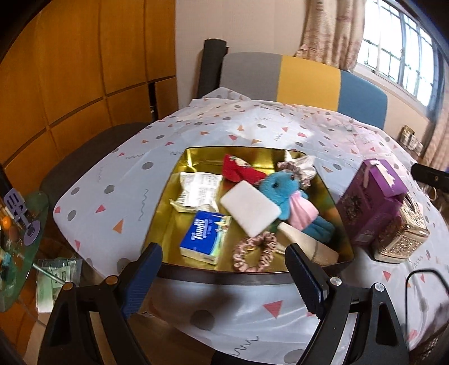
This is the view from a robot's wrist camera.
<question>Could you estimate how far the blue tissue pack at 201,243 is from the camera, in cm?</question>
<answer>~22.1 cm.</answer>
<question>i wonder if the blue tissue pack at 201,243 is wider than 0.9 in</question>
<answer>Yes.</answer>
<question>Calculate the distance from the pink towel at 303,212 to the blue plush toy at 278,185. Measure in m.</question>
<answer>~0.057 m.</answer>
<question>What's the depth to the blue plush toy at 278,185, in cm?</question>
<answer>~25.7 cm.</answer>
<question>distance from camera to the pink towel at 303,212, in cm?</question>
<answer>~24.2 cm.</answer>
